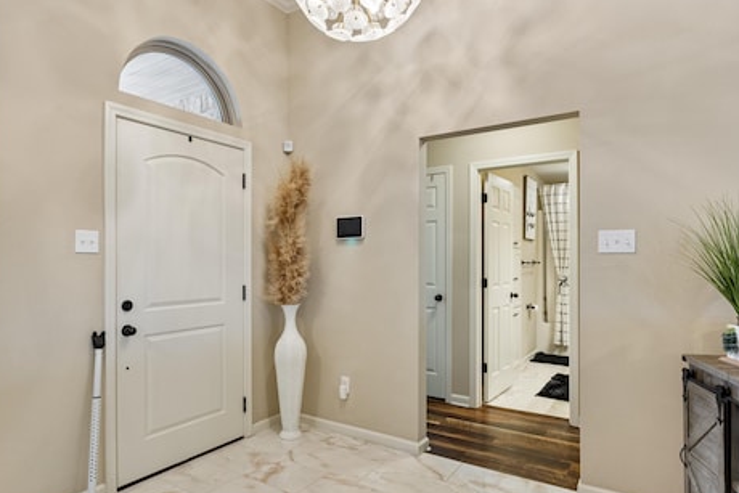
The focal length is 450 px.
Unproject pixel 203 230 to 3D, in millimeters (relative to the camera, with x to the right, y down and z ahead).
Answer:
(-1113, -101, 2897)

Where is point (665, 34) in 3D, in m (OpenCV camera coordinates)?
(1.45, -1.04, 2.32)

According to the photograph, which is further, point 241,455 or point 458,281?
point 458,281

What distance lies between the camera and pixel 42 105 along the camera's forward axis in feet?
7.00

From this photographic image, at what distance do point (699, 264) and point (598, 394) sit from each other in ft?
2.66

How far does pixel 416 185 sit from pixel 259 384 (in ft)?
6.16

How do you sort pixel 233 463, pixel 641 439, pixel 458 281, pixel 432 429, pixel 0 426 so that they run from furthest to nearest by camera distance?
pixel 458 281, pixel 432 429, pixel 233 463, pixel 641 439, pixel 0 426

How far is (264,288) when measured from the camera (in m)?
3.35

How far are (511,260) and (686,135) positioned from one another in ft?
8.86

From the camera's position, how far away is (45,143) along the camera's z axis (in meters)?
2.14

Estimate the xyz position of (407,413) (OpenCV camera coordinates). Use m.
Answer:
(0.25, 1.15, 3.02)

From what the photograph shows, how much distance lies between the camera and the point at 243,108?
321 cm

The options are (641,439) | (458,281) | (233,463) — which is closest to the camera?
(641,439)

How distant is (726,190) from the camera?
219 centimetres

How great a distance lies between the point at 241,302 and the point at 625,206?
96.5 inches

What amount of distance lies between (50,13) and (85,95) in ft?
1.30

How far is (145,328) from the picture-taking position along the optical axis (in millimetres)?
2552

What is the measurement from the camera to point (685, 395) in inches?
80.2

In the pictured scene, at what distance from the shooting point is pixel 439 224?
423 cm

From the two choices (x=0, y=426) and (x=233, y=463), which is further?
(x=233, y=463)

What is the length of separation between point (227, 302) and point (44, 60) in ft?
5.62

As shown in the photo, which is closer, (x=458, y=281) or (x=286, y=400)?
(x=286, y=400)

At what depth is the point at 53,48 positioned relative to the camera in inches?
86.2
